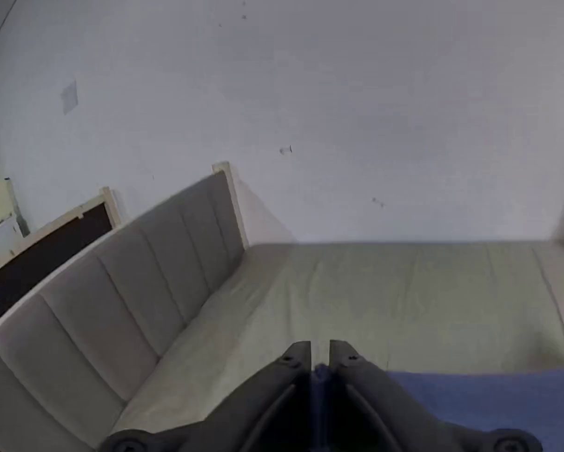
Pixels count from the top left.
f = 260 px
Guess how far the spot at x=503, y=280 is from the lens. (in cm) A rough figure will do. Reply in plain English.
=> From the viewpoint of this photo, the spot at x=503, y=280 is 62 centimeters away.
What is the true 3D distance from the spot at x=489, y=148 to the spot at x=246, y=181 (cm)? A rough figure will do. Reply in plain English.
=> The real-world distance between the spot at x=489, y=148 and the spot at x=246, y=181 is approximately 96 centimeters.
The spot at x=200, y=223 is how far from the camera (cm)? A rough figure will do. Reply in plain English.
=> Along the camera's viewing axis, the spot at x=200, y=223 is 88 centimeters out.
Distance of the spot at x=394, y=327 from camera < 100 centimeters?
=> yes
